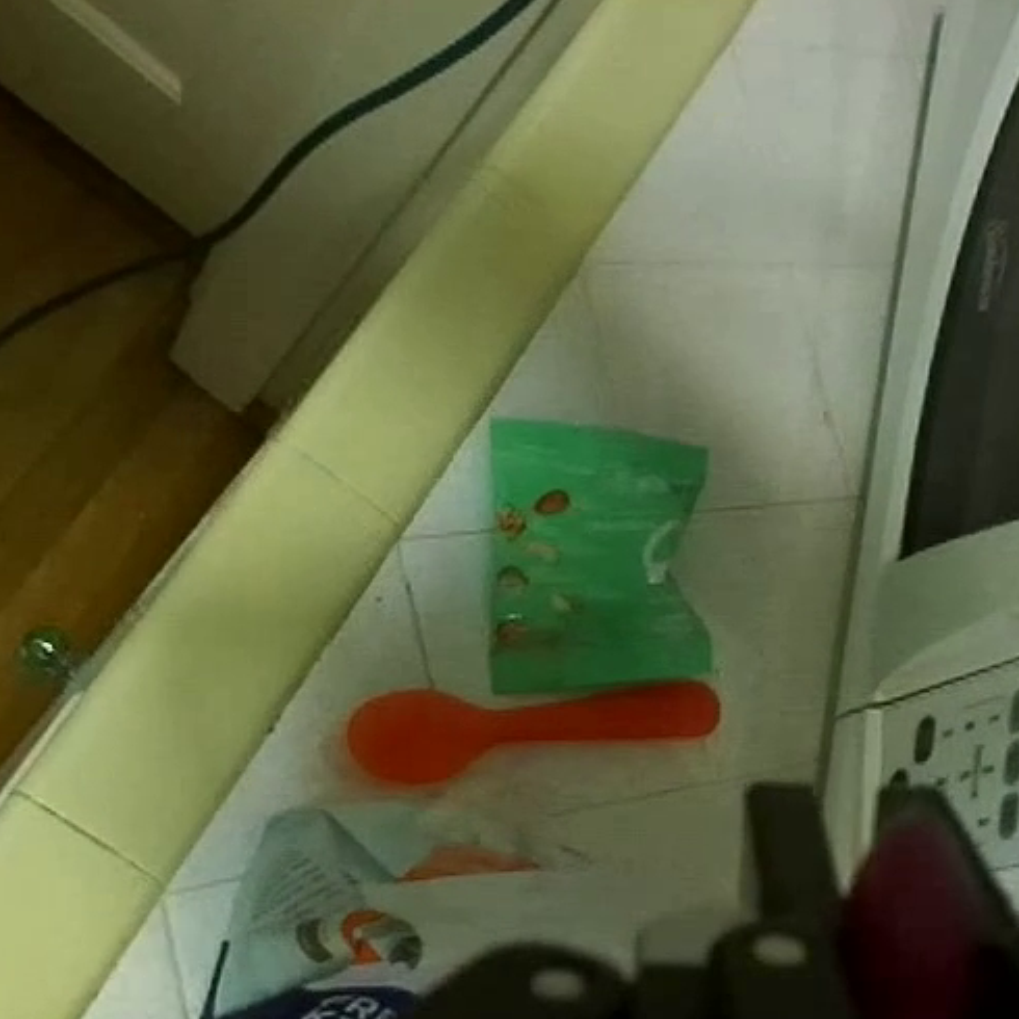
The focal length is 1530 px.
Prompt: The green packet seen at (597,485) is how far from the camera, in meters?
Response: around 0.569 m

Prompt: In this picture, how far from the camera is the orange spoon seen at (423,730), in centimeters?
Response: around 53.1 cm

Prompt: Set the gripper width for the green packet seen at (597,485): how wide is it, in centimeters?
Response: around 6.7 cm

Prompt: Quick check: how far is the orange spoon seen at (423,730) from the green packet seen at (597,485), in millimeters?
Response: around 117 mm

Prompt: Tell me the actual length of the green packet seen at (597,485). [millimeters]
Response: around 98 mm

